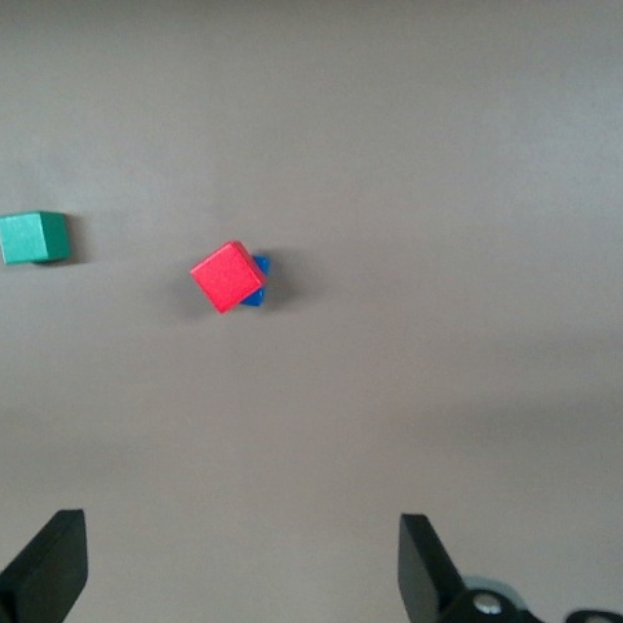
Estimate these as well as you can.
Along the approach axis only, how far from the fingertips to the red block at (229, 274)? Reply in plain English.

The axial distance from the jaws to the red block at (229, 274) is 32.8 centimeters.

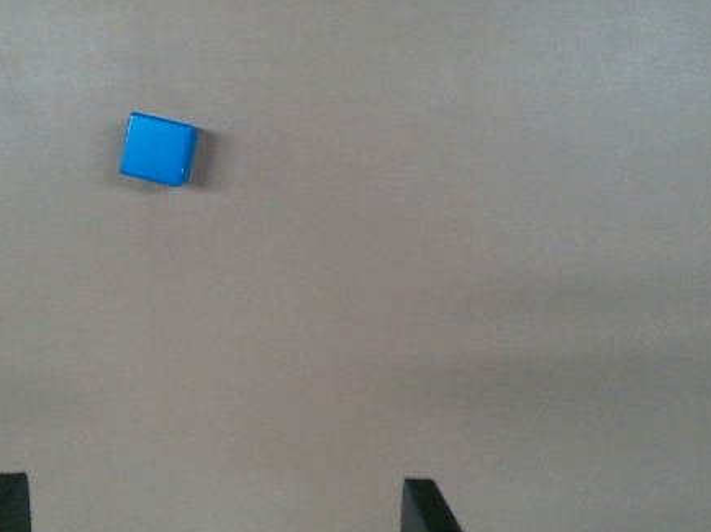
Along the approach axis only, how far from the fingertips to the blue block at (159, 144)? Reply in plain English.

The axial distance from the jaws to the blue block at (159, 144) is 34.9 centimeters.

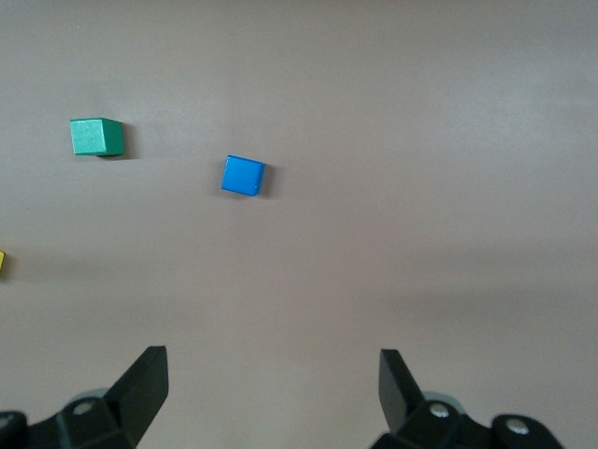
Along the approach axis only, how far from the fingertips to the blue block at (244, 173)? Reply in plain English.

The axial distance from the jaws to the blue block at (244, 173) is 36.2 centimeters.

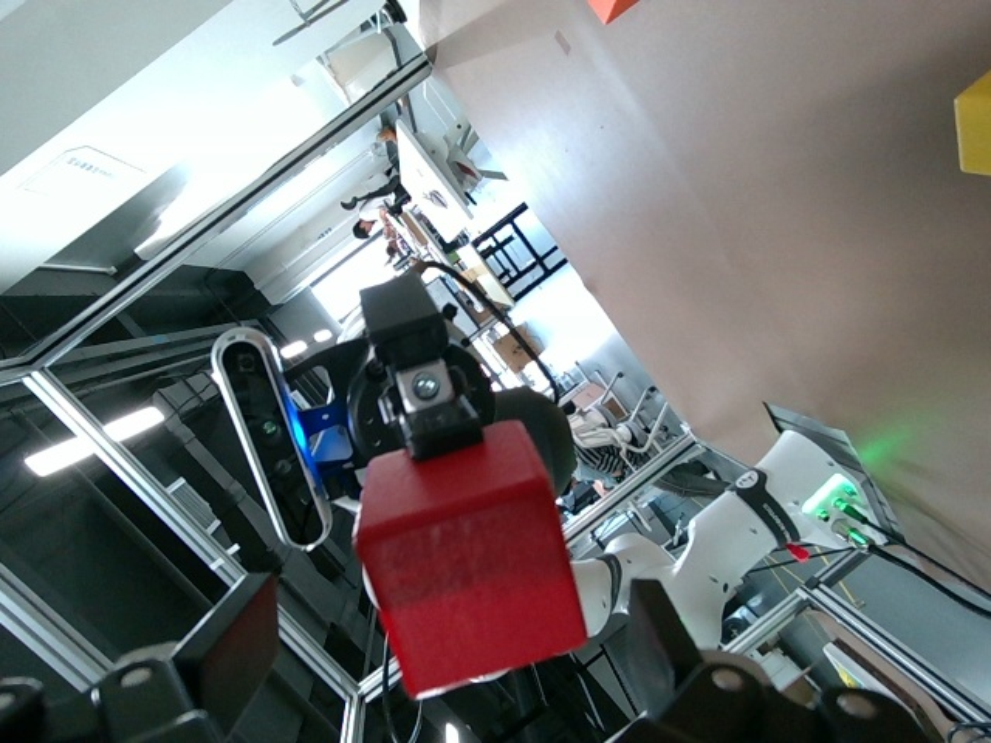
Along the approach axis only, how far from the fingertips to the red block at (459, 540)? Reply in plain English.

The axial distance from the jaws to the red block at (459, 540) is 3.3 centimeters.

